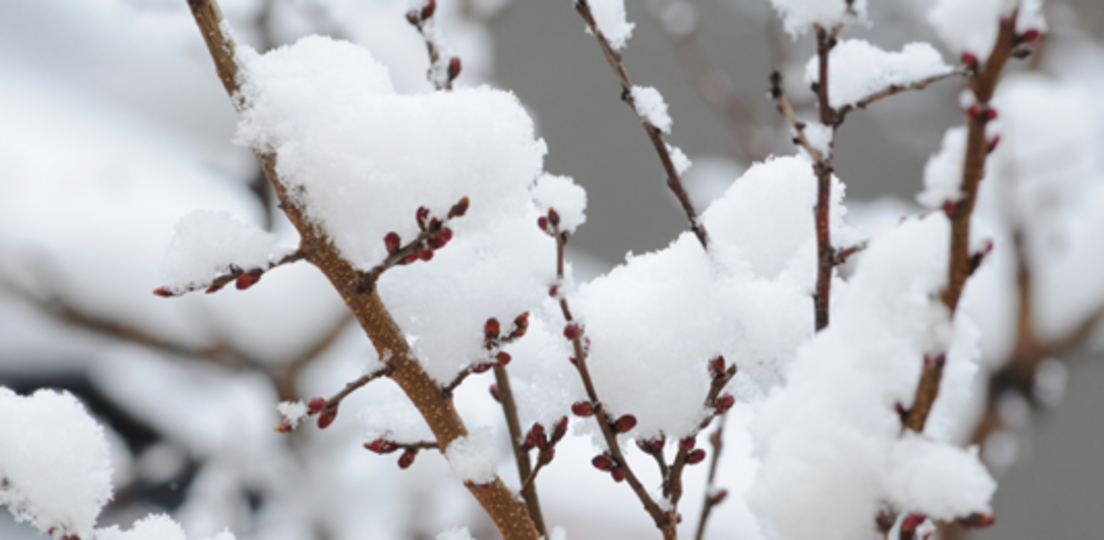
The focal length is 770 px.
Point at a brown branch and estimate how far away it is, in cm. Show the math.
Position in the image: (964, 210)
Edge pixels: (918, 429), (1005, 19)
Size in pixels = √((1005 − 918)² + (429 − 19)²) = 419 px
Physical size ≈ 12.5 cm
Distance from the camera = focal length × physical size ÷ size in pixels = 770 × 12.5 ÷ 419 = 23.0 cm
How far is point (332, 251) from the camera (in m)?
0.34
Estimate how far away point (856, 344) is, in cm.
26.5
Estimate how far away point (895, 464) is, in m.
0.25
